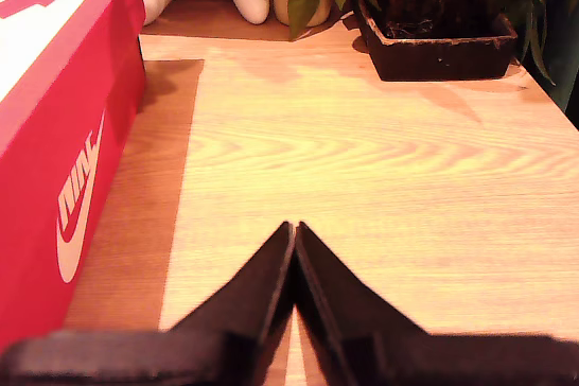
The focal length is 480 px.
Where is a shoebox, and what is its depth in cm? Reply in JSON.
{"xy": [42, 75], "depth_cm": 23.3}
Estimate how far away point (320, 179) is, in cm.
33.6
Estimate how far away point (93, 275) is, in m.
0.272
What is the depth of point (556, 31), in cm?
49.5
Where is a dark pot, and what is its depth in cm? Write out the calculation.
Pixel: (453, 57)
Opposite edges: (363, 37), (511, 56)
Apparent size = √((511 - 363)² + (56 - 37)²) = 149 px
Real size ≈ 13.4 cm
Depth = focal length × real size / apparent size = 480 × 13.4 / 149 = 43.2 cm
